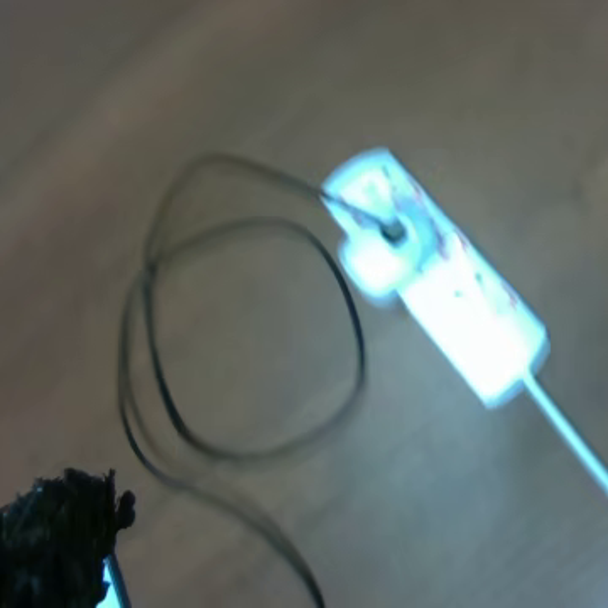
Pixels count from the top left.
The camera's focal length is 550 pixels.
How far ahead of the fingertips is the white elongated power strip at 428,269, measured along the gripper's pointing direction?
30.8 centimetres.

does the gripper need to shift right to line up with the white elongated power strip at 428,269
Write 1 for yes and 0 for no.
1

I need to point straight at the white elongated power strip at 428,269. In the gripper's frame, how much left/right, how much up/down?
Right by 3.1 centimetres, down by 7.6 centimetres.

